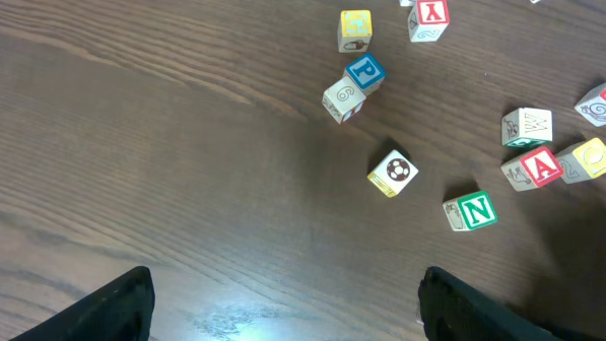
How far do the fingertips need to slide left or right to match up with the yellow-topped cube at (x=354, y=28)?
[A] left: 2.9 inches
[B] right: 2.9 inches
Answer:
[B]
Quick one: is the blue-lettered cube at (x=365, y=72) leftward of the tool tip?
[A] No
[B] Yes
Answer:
[A]
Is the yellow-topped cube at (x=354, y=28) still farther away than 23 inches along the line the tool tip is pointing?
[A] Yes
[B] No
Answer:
[B]
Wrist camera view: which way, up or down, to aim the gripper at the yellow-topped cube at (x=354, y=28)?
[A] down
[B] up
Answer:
[B]
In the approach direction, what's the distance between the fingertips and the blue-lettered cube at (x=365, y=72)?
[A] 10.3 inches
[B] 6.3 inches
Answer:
[A]
